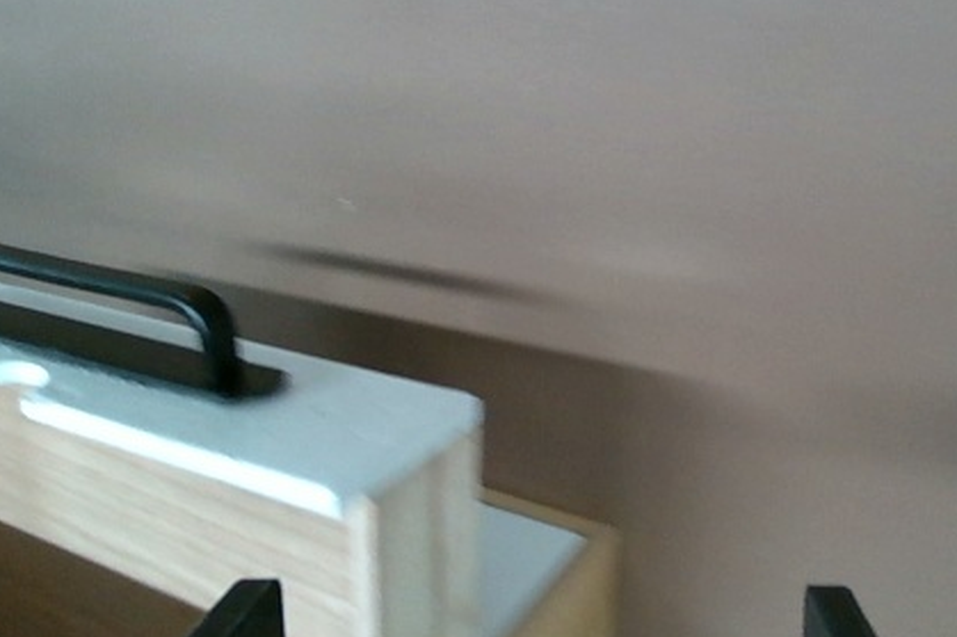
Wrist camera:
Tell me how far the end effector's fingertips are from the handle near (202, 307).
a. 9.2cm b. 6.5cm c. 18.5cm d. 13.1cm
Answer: c. 18.5cm
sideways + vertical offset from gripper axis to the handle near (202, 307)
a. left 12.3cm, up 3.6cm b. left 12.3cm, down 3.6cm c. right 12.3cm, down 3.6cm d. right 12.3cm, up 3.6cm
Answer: a. left 12.3cm, up 3.6cm
